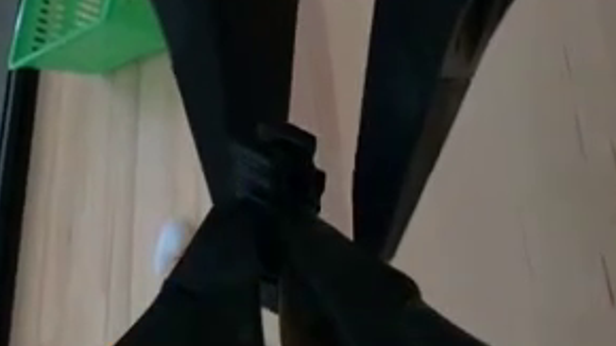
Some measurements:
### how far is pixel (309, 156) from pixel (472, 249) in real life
142 millimetres

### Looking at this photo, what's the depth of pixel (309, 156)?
115 millimetres

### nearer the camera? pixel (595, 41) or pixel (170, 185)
Pixel (595, 41)

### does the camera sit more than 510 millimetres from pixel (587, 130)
No

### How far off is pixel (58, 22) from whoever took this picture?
431 millimetres

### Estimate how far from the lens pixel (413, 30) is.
101 millimetres

